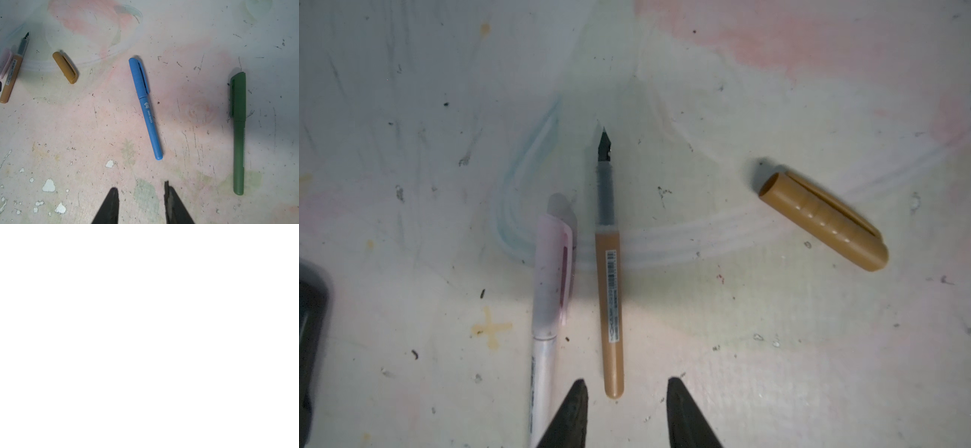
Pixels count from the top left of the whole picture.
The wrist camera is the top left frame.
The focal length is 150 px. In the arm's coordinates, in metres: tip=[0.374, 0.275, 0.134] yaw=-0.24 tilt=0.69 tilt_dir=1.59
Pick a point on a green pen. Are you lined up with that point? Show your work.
Green pen: at (238, 134)
Going straight down, the gripper lands at: (156, 165)
Error right in the picture: about 0.101 m
Error up in the picture: about 0.037 m
Picture right, in the arm's axes = (cos(yaw), sin(yaw)) = (cos(-0.24), sin(-0.24)) = (0.971, -0.238)
Picture up, in the arm's axes = (-sin(yaw), cos(yaw)) = (0.238, 0.971)
Move = error right * picture right + error up * picture up = 0.101 * (0.971, -0.238) + 0.037 * (0.238, 0.971) = (0.107, 0.012) m
Goal = tip + move = (0.374, 0.275) + (0.107, 0.012) = (0.481, 0.287) m
Distance to move = sqrt(0.107^2 + 0.012^2) = 0.108 m
Lined up (within 0.02 m)? 0.108 >= 0.02, so no
